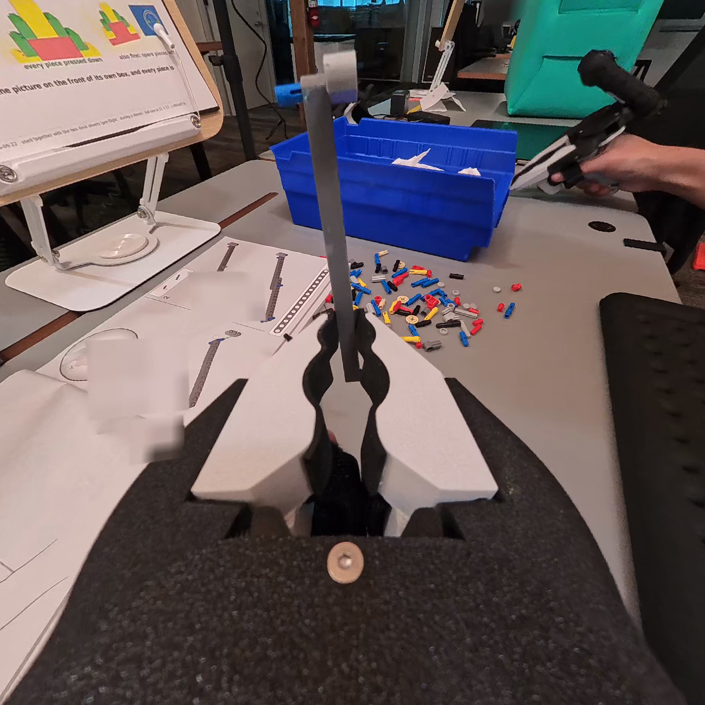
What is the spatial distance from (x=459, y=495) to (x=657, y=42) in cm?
767.3

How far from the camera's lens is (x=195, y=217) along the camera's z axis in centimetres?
48.4

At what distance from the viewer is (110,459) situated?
7.63 inches

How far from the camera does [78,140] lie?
267 mm

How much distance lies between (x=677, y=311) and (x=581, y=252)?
5.80 inches

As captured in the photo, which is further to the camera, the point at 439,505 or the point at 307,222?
the point at 307,222

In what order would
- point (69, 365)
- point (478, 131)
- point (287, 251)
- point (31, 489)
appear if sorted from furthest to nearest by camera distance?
point (478, 131), point (287, 251), point (69, 365), point (31, 489)

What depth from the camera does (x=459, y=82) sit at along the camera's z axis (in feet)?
7.386

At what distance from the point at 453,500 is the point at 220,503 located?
0.048 metres

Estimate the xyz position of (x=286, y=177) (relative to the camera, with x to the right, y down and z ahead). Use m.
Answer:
(-0.090, -0.238, 0.409)

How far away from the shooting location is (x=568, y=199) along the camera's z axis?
0.521 m

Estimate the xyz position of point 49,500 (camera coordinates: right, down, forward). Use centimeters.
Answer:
(-18.4, 9.0, 18.4)

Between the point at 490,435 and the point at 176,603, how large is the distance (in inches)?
2.81

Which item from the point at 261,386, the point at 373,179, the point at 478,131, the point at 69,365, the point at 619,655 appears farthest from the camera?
the point at 478,131

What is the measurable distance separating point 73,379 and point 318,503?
238 millimetres

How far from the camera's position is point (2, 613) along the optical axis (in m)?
0.149

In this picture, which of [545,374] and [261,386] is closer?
[261,386]

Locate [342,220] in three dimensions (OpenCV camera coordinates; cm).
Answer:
(-0.4, -4.8, 11.0)

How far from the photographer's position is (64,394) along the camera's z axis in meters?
0.240

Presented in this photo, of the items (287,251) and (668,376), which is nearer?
(668,376)

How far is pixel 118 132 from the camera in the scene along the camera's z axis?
29.1 centimetres

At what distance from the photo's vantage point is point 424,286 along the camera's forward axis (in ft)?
1.146

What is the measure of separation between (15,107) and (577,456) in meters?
0.503
